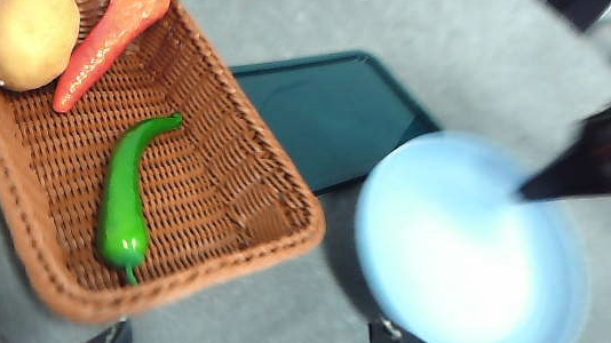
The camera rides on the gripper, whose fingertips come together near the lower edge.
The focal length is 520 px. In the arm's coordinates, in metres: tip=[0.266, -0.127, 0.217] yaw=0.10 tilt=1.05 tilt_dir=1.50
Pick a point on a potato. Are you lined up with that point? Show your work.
Potato: at (29, 30)
Where the gripper would land, going straight down: below the image
Gap right in the image ≈ -0.125 m
Gap up in the image ≈ 0.273 m
Image right, in the arm's axes = (cos(yaw), sin(yaw)) = (cos(0.10), sin(0.10)) = (0.995, 0.100)
Image up, in the arm's axes = (-sin(yaw), cos(yaw)) = (-0.100, 0.995)
Move = gap right · image right + gap up · image up = -0.125 · (0.995, 0.100) + 0.273 · (-0.100, 0.995) = (-0.152, 0.259) m
Target = tip + move = (0.266, -0.127) + (-0.152, 0.259) = (0.114, 0.132) m
Length of the move = √((-0.152)² + 0.259²) = 0.300 m
Lined up (within 0.02 m)? 0.300 ≥ 0.02, so no
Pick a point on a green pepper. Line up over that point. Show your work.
Green pepper: at (125, 200)
Where the gripper would land, going straight down: below the image
Gap right in the image ≈ -0.042 m
Gap up in the image ≈ 0.169 m
Image right, in the arm's axes = (cos(yaw), sin(yaw)) = (cos(0.10), sin(0.10)) = (0.995, 0.100)
Image up, in the arm's axes = (-sin(yaw), cos(yaw)) = (-0.100, 0.995)
Move = gap right · image right + gap up · image up = -0.042 · (0.995, 0.100) + 0.169 · (-0.100, 0.995) = (-0.059, 0.164) m
Target = tip + move = (0.266, -0.127) + (-0.059, 0.164) = (0.207, 0.037) m
Length of the move = √((-0.059)² + 0.164²) = 0.174 m
Lined up to begin with (within 0.02 m)? 0.174 ≥ 0.02, so no
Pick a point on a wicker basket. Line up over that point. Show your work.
Wicker basket: at (268, 184)
Where the gripper would land, going straight down: below the image
Gap right in the image ≈ 0.058 m
Gap up in the image ≈ 0.207 m
Image right, in the arm's axes = (cos(yaw), sin(yaw)) = (cos(0.10), sin(0.10)) = (0.995, 0.100)
Image up, in the arm's axes = (-sin(yaw), cos(yaw)) = (-0.100, 0.995)
Move = gap right · image right + gap up · image up = 0.058 · (0.995, 0.100) + 0.207 · (-0.100, 0.995) = (0.037, 0.212) m
Target = tip + move = (0.266, -0.127) + (0.037, 0.212) = (0.303, 0.085) m
Length of the move = √(0.037² + 0.212²) = 0.215 m
Lined up to begin with (within 0.02 m)? 0.215 ≥ 0.02, so no
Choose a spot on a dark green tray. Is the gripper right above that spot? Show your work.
Dark green tray: at (336, 110)
Where the gripper would land, going straight down: below the image
Gap right in the image ≈ 0.150 m
Gap up in the image ≈ 0.375 m
Image right, in the arm's axes = (cos(yaw), sin(yaw)) = (cos(0.10), sin(0.10)) = (0.995, 0.100)
Image up, in the arm's axes = (-sin(yaw), cos(yaw)) = (-0.100, 0.995)
Move = gap right · image right + gap up · image up = 0.150 · (0.995, 0.100) + 0.375 · (-0.100, 0.995) = (0.112, 0.388) m
Target = tip + move = (0.266, -0.127) + (0.112, 0.388) = (0.378, 0.261) m
Length of the move = √(0.112² + 0.388²) = 0.404 m
Lined up (within 0.02 m)? 0.404 ≥ 0.02, so no
